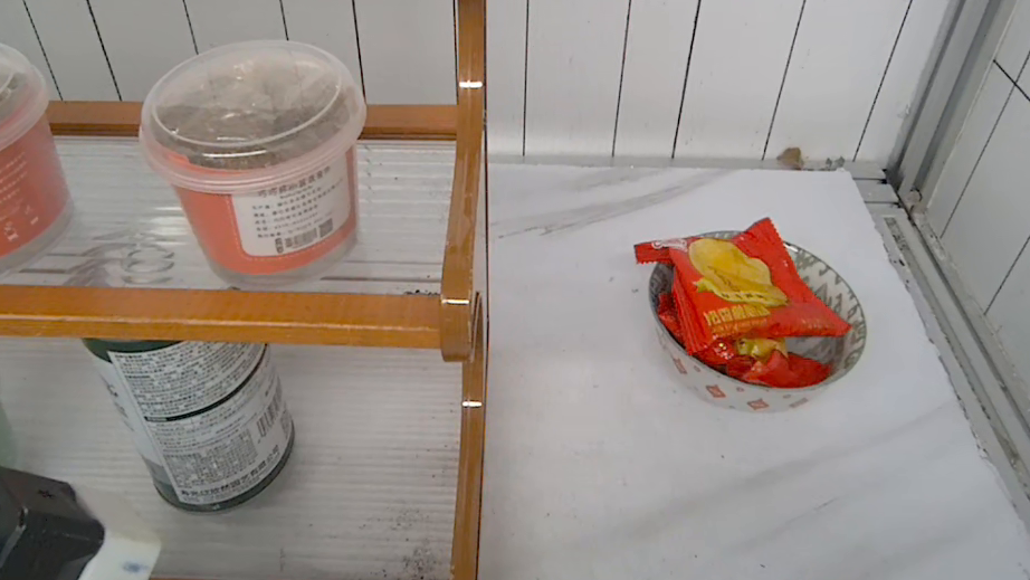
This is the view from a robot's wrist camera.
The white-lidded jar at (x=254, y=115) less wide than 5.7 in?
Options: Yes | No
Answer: Yes
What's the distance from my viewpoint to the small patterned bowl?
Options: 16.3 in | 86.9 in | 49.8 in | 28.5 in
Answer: 16.3 in
